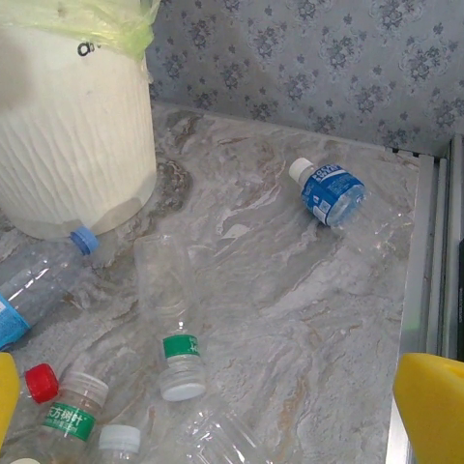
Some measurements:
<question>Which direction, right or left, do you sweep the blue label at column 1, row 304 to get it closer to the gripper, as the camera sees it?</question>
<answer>right</answer>
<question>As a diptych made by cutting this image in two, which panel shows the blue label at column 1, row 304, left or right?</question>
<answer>left</answer>
